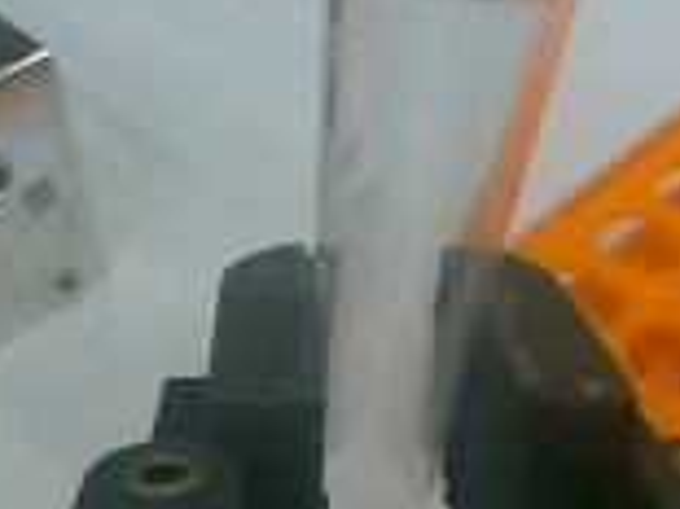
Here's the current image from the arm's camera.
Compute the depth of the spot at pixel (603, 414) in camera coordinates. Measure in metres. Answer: 0.076 metres.
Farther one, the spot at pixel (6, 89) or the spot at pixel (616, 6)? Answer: The spot at pixel (616, 6).
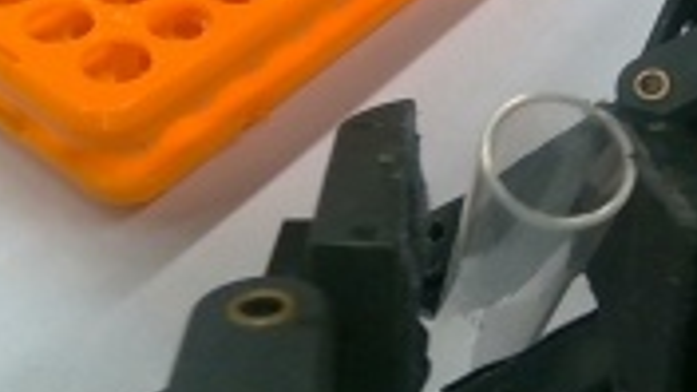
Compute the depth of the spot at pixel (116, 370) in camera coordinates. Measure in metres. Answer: 0.227 metres.
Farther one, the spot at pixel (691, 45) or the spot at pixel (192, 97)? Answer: The spot at pixel (192, 97).
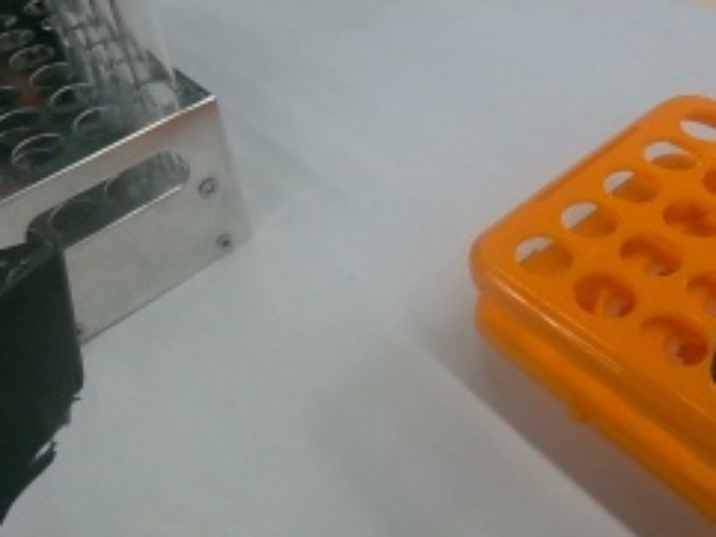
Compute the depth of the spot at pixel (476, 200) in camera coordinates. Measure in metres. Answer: 0.292 metres.
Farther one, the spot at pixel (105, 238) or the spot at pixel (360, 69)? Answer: The spot at pixel (360, 69).
